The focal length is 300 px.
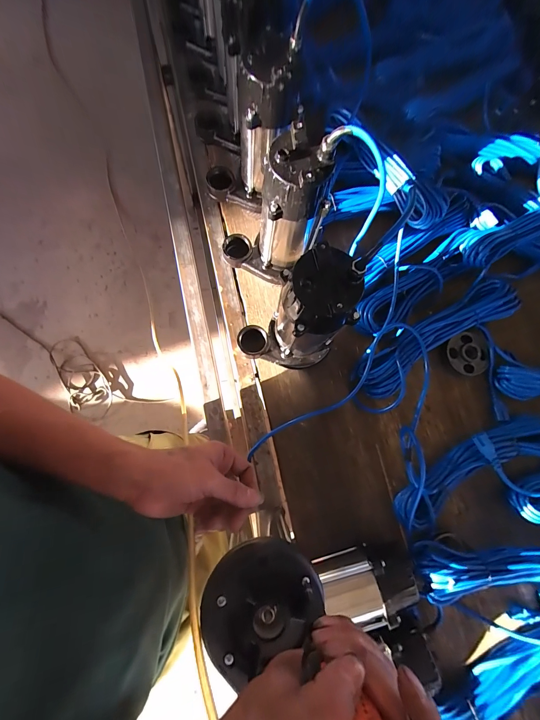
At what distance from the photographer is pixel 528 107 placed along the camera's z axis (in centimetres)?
78.1

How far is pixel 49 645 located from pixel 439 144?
0.998 metres

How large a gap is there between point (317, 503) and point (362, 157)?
2.397 feet

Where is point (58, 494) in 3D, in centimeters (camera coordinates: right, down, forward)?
(-19.4, 12.3, 27.4)

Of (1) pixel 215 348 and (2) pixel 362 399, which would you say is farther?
(1) pixel 215 348

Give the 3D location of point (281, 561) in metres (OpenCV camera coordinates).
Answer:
(0.011, 0.199, 0.295)

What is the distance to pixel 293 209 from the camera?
40.6cm

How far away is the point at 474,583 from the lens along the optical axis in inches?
17.75

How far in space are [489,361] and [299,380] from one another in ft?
1.247

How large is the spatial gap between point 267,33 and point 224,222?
303mm

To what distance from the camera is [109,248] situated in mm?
1417

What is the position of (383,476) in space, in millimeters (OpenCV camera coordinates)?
(213, 218, 559)

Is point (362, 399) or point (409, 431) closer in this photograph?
point (409, 431)

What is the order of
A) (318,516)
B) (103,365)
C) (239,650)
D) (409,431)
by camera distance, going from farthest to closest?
1. (103,365)
2. (318,516)
3. (409,431)
4. (239,650)

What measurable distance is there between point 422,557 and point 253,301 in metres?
0.526

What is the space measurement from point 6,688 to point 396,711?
23.9cm

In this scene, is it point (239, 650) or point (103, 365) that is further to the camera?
point (103, 365)

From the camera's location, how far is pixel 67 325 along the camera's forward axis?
1372mm

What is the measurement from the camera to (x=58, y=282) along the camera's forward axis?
4.646 feet

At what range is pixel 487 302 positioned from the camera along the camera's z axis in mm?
568

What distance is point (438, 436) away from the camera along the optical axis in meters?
0.580

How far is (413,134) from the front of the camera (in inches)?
27.71

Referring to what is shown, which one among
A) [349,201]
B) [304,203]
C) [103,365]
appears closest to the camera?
[304,203]
